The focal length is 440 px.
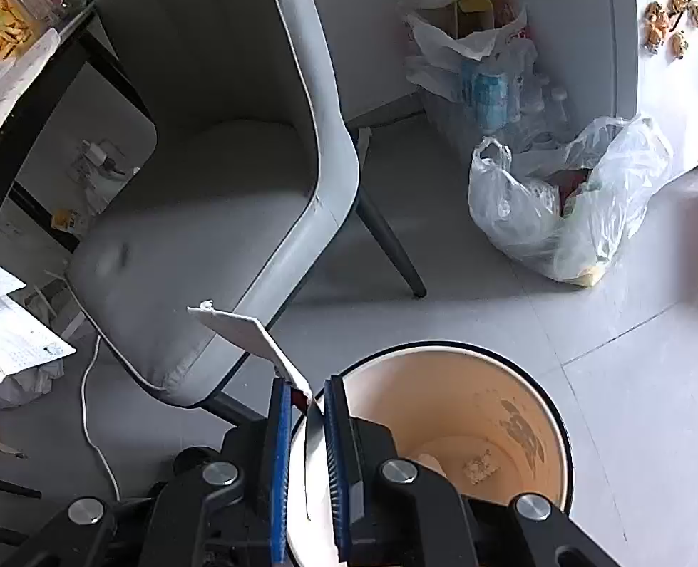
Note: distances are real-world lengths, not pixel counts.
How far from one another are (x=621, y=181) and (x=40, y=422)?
1564 mm

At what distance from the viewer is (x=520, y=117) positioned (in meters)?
0.74

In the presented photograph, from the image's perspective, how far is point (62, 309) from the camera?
1.26m

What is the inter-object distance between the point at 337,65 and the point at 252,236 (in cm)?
71.7

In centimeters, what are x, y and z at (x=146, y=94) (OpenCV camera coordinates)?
(-34.6, -33.2, 65.5)

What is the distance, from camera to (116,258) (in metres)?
0.58

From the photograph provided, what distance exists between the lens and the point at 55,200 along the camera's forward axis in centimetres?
108.7

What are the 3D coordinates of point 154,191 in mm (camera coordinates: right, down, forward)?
(-304, -145, 632)

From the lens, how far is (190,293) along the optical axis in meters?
0.48

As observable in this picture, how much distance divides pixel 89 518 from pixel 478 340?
31.11 inches

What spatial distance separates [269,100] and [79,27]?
340mm

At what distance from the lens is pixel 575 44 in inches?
25.27

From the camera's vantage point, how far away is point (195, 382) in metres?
0.43

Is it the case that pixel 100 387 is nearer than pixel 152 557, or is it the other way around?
pixel 152 557

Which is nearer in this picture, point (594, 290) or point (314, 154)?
point (314, 154)

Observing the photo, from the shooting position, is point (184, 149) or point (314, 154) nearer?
point (314, 154)

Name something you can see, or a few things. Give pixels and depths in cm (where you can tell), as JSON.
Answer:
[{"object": "open bin", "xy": [453, 472]}, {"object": "grey chair", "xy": [224, 130], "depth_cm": 65.5}, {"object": "thin white card scrap", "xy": [249, 340]}]

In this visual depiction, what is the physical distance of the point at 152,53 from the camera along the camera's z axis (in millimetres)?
593
